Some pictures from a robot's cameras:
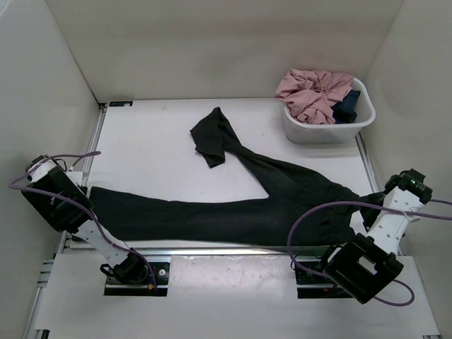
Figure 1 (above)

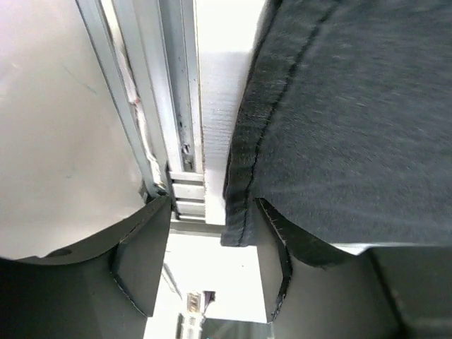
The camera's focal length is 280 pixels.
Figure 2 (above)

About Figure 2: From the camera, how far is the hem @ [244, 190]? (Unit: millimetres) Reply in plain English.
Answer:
Estimated at 151 millimetres.
